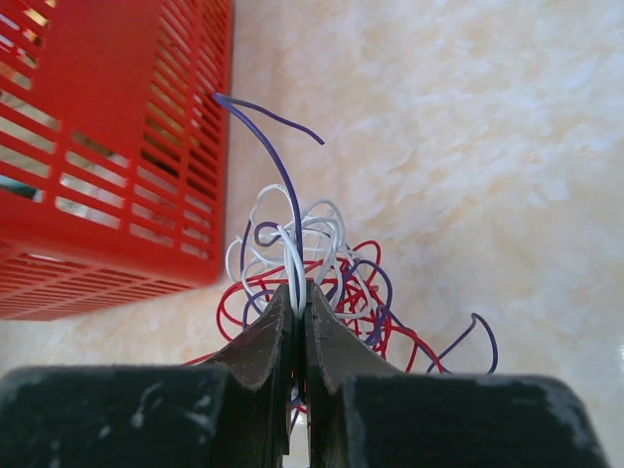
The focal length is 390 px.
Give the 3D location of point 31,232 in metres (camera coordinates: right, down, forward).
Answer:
(-0.143, -0.001, 0.196)

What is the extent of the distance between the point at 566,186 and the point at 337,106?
0.19m

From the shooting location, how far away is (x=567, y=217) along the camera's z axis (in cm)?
23.2

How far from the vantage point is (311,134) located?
35.1cm

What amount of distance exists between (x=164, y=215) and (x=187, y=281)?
59 millimetres

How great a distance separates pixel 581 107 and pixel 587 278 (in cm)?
11.2

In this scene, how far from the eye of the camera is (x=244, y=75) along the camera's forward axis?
429 mm

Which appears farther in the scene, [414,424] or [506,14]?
[506,14]

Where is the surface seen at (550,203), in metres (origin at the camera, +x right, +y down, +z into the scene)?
(0.147, -0.019, 0.239)

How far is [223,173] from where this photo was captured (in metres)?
0.37

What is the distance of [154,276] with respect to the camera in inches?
11.25

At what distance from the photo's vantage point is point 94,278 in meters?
0.27

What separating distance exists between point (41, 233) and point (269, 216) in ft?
0.59

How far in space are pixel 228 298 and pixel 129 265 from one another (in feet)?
0.33

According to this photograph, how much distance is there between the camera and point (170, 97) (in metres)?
0.32

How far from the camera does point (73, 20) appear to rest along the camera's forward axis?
243mm

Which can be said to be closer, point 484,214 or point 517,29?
point 484,214

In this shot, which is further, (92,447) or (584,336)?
(584,336)

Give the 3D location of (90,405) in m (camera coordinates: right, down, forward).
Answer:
(-0.018, 0.014, 0.031)

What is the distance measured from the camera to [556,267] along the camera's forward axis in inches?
8.89

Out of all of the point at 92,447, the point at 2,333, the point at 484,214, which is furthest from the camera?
the point at 2,333

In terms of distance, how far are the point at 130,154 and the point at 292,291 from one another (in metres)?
0.19

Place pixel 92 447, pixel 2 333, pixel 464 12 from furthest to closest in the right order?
pixel 2 333 → pixel 464 12 → pixel 92 447
